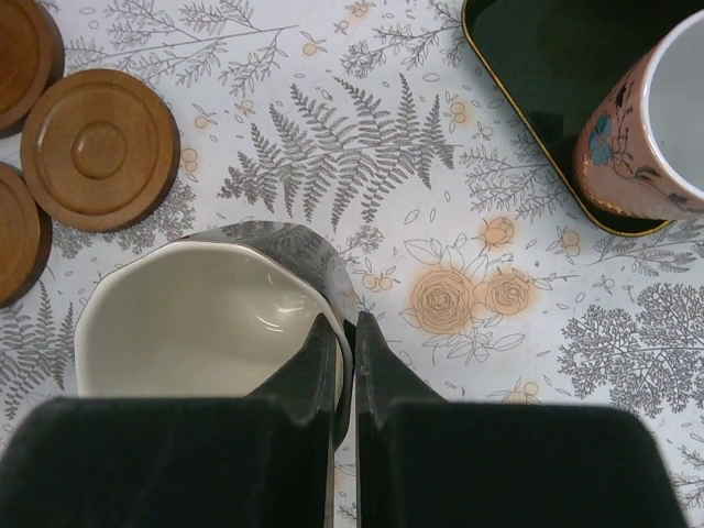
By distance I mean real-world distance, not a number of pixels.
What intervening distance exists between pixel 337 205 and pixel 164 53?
0.161 metres

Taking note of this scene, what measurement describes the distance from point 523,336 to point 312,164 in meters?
0.174

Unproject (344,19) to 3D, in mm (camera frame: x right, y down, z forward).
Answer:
(-5, -166, 285)

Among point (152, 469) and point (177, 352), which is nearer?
point (152, 469)

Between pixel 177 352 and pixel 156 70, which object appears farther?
pixel 156 70

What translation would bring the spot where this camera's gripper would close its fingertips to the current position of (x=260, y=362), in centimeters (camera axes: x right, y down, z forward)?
(-3.9, 2.1, 3.8)

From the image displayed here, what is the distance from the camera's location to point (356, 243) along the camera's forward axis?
11.07 inches

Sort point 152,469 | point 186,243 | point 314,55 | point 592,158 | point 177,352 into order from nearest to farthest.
1. point 152,469
2. point 186,243
3. point 177,352
4. point 592,158
5. point 314,55

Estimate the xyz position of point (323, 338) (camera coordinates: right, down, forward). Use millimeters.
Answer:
(-8, 19, 117)

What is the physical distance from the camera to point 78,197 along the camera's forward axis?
289 millimetres

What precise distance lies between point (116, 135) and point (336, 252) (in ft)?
0.556

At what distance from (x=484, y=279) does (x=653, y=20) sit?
191mm

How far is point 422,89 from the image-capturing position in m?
0.279

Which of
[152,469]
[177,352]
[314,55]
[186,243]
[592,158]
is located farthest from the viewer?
[314,55]

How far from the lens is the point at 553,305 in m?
0.270

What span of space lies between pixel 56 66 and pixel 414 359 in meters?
0.315

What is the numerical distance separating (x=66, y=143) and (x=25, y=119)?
0.038 meters

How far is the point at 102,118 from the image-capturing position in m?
0.290

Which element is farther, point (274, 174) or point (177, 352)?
point (274, 174)

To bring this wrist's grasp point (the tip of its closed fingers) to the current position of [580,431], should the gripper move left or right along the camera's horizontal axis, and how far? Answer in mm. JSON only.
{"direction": "right", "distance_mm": 19}

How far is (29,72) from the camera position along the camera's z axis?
0.960ft

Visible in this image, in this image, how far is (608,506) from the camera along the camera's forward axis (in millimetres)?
29

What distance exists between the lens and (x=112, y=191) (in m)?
0.288

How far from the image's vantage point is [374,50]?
0.928 ft

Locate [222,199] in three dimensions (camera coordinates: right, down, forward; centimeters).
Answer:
(-8.7, -4.6, 29.0)

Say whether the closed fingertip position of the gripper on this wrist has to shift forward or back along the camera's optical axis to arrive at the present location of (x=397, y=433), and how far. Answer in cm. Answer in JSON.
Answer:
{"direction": "back", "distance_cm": 11.2}

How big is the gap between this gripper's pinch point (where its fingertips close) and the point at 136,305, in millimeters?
68
